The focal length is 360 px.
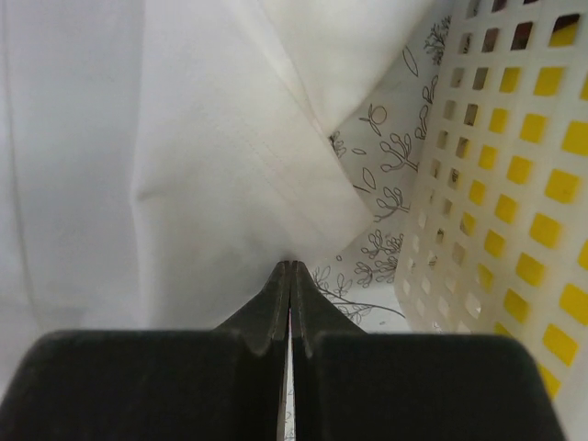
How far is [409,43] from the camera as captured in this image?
0.13 metres

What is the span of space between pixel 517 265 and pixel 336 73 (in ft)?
0.27

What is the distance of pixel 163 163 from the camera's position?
11.6 centimetres

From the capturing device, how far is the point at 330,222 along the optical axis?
14.7cm

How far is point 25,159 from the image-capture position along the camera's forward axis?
0.10 metres

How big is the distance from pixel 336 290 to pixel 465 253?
70 mm

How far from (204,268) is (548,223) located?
0.354 ft

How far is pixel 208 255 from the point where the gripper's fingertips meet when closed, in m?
0.04

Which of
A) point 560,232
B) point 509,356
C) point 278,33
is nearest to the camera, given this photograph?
point 509,356

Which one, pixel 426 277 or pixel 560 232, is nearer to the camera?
pixel 560 232

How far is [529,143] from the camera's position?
8.6 centimetres

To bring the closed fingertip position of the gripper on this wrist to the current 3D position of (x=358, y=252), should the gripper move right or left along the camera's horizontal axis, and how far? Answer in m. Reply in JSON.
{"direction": "right", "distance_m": 0.031}

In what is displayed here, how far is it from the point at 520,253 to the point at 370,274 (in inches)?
3.49

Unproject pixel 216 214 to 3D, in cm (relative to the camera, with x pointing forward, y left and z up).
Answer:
(13.0, 2.8, 0.4)

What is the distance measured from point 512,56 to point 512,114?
1.5cm

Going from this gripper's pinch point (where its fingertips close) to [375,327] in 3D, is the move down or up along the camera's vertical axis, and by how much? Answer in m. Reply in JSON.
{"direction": "down", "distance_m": 0.035}

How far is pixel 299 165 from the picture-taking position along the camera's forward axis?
0.13 metres

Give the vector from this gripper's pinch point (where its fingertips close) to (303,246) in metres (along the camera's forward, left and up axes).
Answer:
(-0.001, -0.005, 0.010)

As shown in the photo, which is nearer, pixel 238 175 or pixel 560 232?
pixel 560 232

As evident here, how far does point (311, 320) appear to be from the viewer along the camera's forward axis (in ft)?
0.28

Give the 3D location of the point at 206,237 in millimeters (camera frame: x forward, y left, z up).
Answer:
(132, 32, -5)

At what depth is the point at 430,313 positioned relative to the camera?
13.2 centimetres

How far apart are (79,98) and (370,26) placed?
0.09 m

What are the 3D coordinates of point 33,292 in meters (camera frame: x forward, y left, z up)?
(0.120, 0.088, -0.023)

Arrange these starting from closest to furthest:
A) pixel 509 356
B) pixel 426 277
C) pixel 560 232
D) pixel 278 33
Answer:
pixel 509 356 → pixel 560 232 → pixel 278 33 → pixel 426 277

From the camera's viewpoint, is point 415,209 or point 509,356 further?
point 415,209

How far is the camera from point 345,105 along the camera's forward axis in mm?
131
